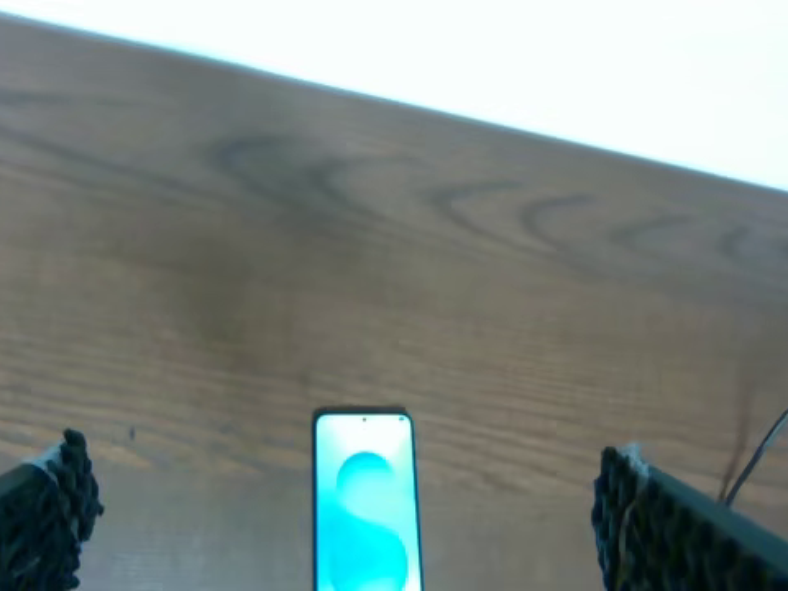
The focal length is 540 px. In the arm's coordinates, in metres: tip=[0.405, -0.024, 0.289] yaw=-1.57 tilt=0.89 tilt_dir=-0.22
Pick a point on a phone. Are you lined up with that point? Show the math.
Phone: at (366, 491)
Where the gripper would land, going straight down: (235, 513)
Offset right in the picture ≈ 0.089 m
Offset up in the picture ≈ 0.015 m
Picture right, in the arm's axes = (cos(yaw), sin(yaw)) = (cos(-1.57), sin(-1.57)) = (0.001, -1.000)
Picture up, in the arm's axes = (-sin(yaw), cos(yaw)) = (1.000, 0.001)
Move = offset right × picture right + offset up × picture up = 0.089 × (0.001, -1.000) + 0.015 × (1.000, 0.001) = (0.015, -0.089) m
Target = tip + move = (0.405, -0.024) + (0.015, -0.089) = (0.420, -0.113) m
Distance to move = √(0.015² + (-0.089)²) = 0.090 m
Lined up (within 0.02 m)? 0.090 ≥ 0.02, so no
